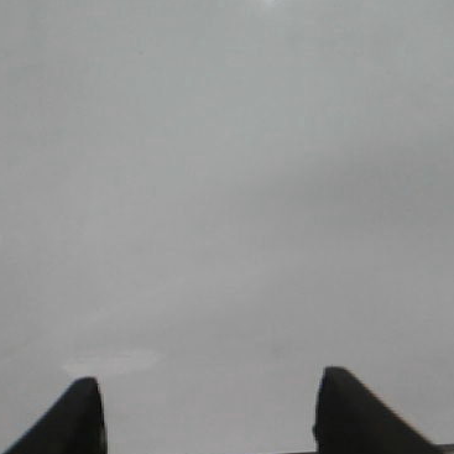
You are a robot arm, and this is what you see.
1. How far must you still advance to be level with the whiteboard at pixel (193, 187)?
approx. 20.7 centimeters
